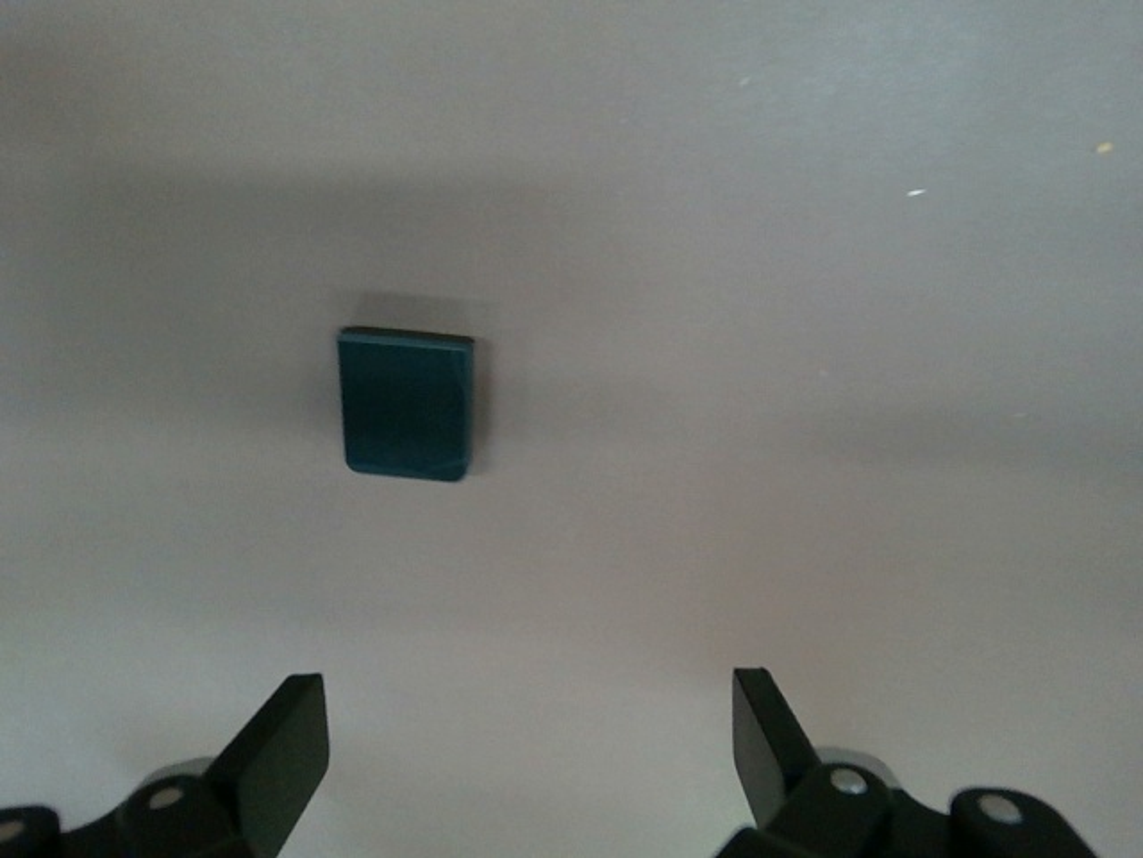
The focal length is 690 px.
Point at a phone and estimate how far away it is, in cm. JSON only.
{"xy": [413, 403], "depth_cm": 37.2}
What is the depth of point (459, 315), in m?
0.372
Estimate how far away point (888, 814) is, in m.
0.097
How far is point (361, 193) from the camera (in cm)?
35.0
